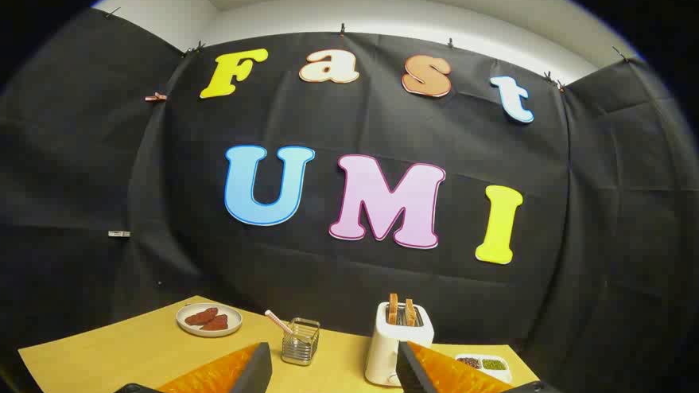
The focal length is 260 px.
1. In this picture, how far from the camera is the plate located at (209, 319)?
~58 centimetres
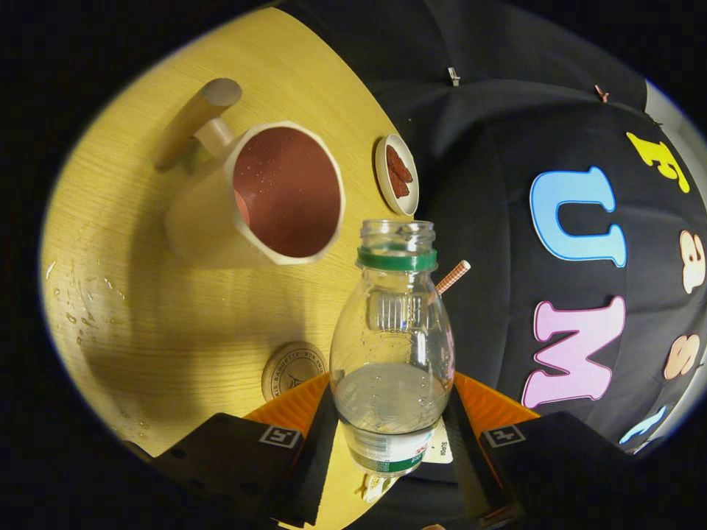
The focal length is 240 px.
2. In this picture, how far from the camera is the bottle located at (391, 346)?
~9 centimetres
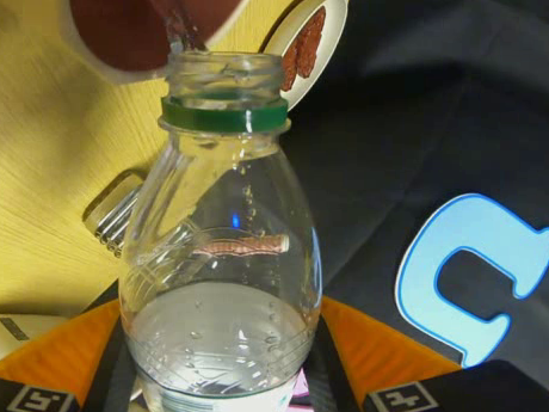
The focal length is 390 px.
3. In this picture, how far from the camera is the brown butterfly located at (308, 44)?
~46 centimetres
